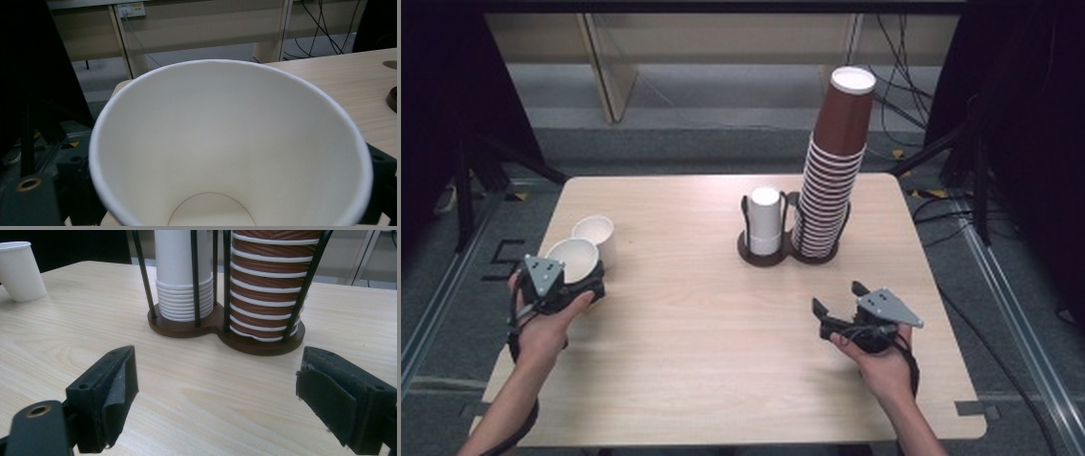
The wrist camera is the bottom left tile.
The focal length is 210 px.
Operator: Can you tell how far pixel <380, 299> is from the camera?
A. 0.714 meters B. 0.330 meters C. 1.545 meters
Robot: B. 0.330 meters
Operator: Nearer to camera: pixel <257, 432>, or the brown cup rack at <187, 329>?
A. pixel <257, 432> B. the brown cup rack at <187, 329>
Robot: A. pixel <257, 432>
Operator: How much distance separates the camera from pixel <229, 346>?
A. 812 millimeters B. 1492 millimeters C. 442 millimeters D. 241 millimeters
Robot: D. 241 millimeters
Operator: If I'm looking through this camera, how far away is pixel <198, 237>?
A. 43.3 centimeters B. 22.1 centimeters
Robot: B. 22.1 centimeters
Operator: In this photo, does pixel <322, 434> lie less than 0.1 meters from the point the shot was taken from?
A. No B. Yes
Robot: A. No
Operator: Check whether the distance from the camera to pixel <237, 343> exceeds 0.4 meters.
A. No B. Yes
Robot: A. No
